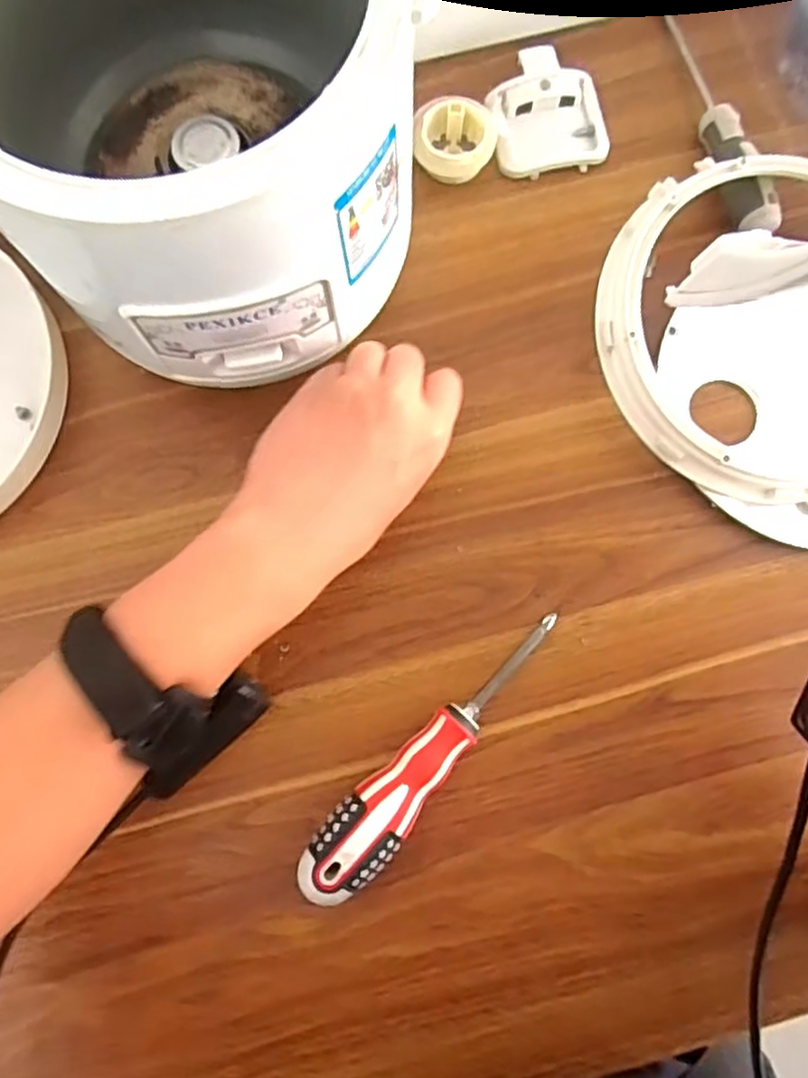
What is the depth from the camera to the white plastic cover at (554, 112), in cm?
44.6
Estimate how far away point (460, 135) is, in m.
0.43
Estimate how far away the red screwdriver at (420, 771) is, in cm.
36.1
